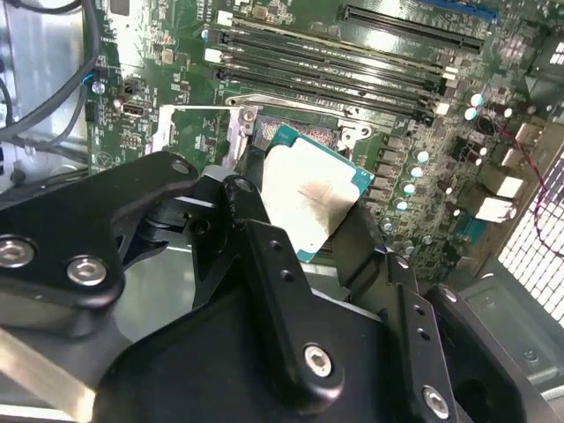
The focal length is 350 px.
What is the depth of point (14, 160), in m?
0.27
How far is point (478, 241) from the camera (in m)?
0.28
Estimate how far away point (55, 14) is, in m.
0.21
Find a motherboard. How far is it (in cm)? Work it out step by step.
Position in the image: (418, 88)
Edges: (88, 140), (542, 140)
Span in pixels = 542 - 88 = 454 px
Physical span ≈ 31.7 cm
Depth = focal length * physical span / span in pixels = 350 * 31.7 / 454 = 24.4 cm
